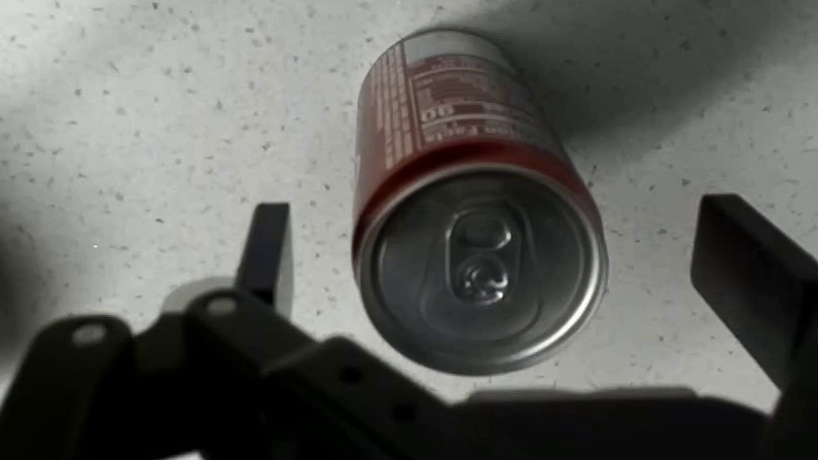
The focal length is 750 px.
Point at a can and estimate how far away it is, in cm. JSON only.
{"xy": [475, 238], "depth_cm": 16.0}
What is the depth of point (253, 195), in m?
0.27
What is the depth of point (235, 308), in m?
0.12
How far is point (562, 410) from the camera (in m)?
0.10
